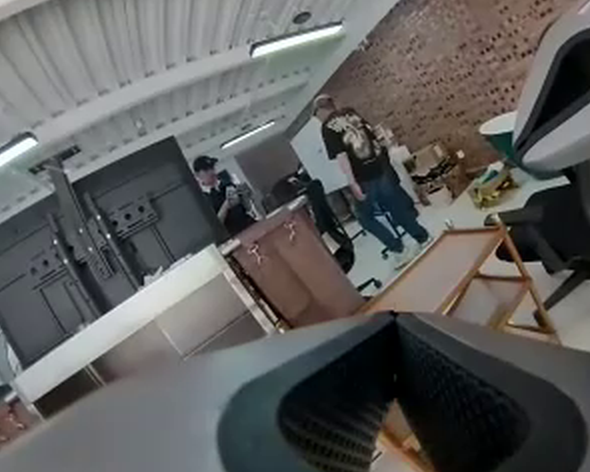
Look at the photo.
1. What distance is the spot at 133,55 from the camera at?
That's 244.4cm.
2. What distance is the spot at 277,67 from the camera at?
That's 431.6cm.
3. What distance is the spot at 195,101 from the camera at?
That's 410.3cm.
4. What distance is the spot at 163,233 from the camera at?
That's 152.0cm.
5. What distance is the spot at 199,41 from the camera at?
That's 273.8cm.
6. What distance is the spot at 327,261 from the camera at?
That's 100.3cm.
